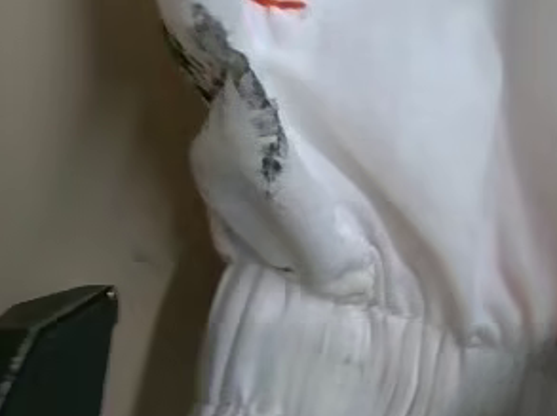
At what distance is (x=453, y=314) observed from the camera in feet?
0.316

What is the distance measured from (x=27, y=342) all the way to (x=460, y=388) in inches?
2.16

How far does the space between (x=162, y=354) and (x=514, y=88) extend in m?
0.063

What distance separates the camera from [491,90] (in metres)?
0.104

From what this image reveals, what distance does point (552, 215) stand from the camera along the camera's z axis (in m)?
0.103

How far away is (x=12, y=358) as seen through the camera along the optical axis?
0.227 feet

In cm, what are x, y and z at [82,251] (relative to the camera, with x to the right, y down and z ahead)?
(-2.6, 0.6, 10.1)

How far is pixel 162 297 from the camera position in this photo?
0.109 metres

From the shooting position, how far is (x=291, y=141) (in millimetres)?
87

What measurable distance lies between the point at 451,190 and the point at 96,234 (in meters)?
0.048

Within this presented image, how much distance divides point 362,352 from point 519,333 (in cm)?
2.2

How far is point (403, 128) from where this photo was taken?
0.097 metres

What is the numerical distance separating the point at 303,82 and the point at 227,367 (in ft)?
0.118

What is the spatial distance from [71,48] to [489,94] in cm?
5.5

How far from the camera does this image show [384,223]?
9.6 centimetres

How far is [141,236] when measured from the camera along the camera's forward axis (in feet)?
0.352

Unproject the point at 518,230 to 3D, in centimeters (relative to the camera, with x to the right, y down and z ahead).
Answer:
(3.3, 0.3, 10.2)

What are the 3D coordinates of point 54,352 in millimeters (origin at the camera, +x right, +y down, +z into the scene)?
(-22, 14, 74)
